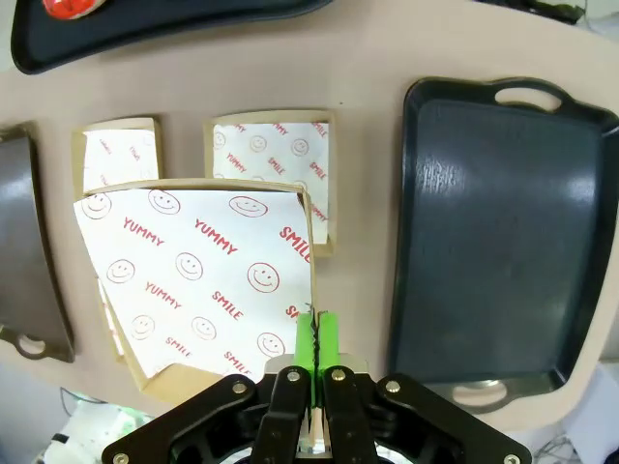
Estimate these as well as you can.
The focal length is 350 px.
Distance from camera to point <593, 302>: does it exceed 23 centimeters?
Yes

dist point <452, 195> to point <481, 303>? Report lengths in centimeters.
About 13.8 centimeters

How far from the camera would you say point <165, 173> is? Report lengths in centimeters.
About 38.0 centimeters

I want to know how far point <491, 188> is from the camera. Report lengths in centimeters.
About 34.5 centimeters

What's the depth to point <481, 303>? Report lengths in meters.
About 0.385 meters

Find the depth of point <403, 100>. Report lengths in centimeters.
About 33.3 centimeters

